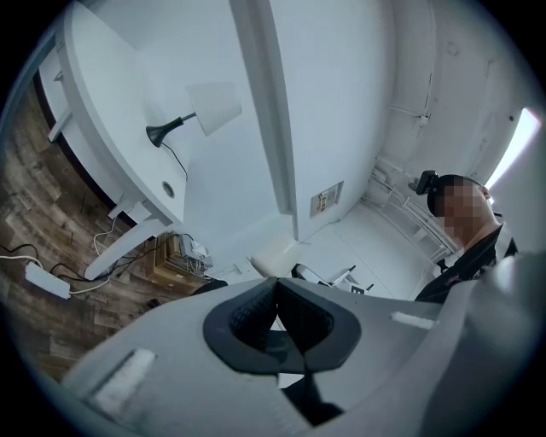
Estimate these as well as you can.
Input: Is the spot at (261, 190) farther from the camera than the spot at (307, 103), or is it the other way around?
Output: The spot at (261, 190)
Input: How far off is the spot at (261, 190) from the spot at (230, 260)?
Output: 995 millimetres
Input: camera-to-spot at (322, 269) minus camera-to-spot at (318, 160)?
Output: 641 millimetres
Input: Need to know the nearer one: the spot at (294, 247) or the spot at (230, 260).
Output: The spot at (294, 247)
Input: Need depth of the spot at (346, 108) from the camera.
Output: 830 millimetres
